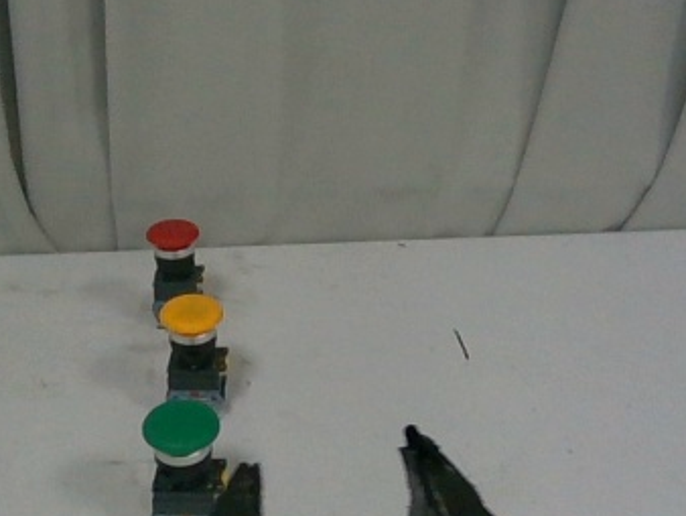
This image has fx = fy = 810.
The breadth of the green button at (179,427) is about 4 centimetres.
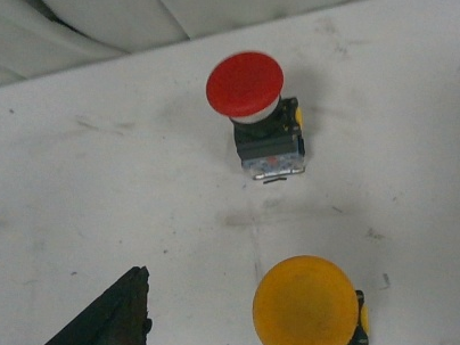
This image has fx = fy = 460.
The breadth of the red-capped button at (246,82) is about 4 centimetres.
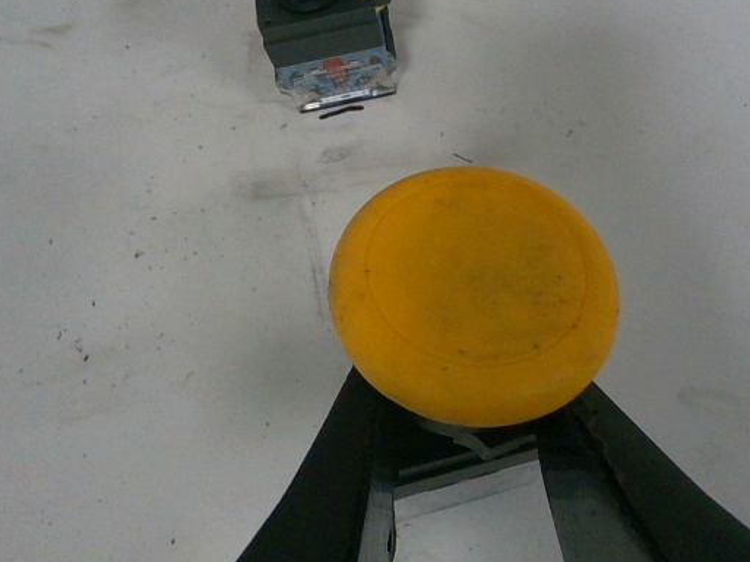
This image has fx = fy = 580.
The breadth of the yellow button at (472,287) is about 4 centimetres.
